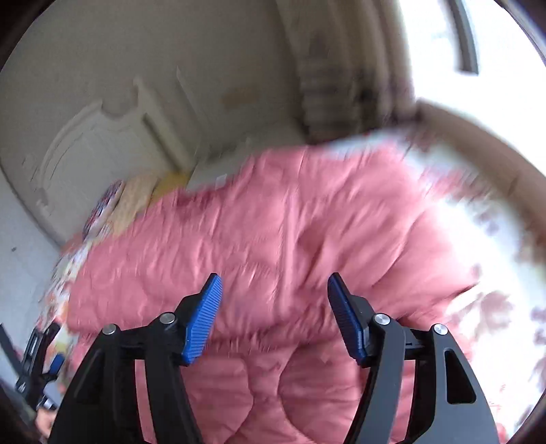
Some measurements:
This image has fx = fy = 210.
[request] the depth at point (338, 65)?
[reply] ~0.488 m
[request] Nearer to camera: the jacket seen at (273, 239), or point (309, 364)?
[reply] Point (309, 364)
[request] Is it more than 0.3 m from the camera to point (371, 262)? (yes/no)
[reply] No
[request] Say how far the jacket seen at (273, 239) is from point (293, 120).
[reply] ~0.890 m
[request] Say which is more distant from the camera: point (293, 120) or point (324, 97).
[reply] Point (293, 120)
